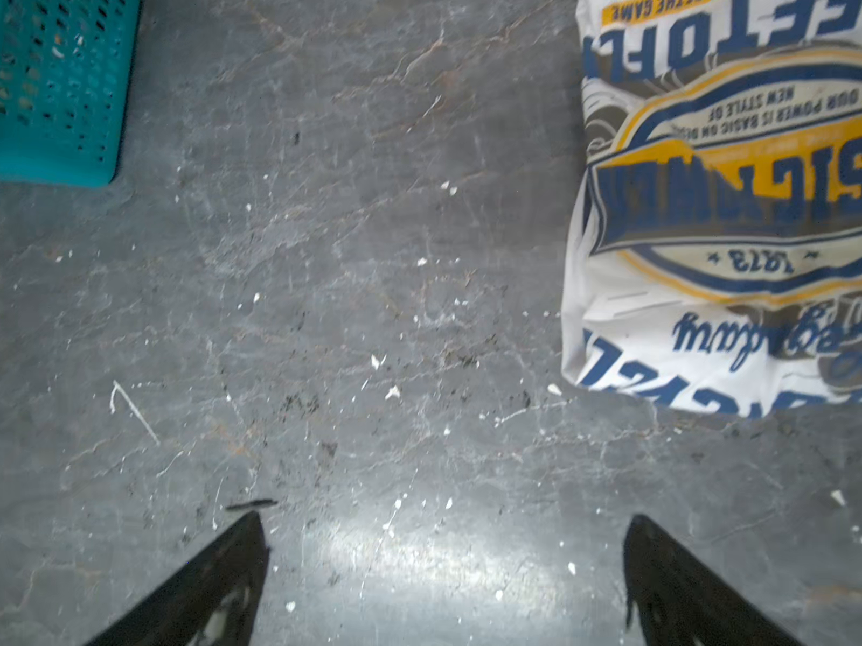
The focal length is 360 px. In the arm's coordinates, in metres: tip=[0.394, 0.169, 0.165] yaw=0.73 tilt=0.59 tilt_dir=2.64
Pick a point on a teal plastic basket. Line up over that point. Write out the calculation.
Teal plastic basket: at (47, 63)
Spot straight below the gripper: (496, 423)
Error right in the picture ~ -0.305 m
Error up in the picture ~ 0.234 m
Picture right, in the arm's axes = (cos(yaw), sin(yaw)) = (cos(0.73), sin(0.73)) = (0.745, 0.667)
Picture up, in the arm's axes = (-sin(yaw), cos(yaw)) = (-0.667, 0.745)
Move = error right * picture right + error up * picture up = -0.305 * (0.745, 0.667) + 0.234 * (-0.667, 0.745) = (-0.383, -0.029) m
New position = tip + move = (0.394, 0.169) + (-0.383, -0.029) = (0.011, 0.140) m
Distance to move = sqrt((-0.383)**2 + (-0.029)**2) = 0.384 m
Lined up to begin with (within 0.02 m)? 0.384 >= 0.02, so no
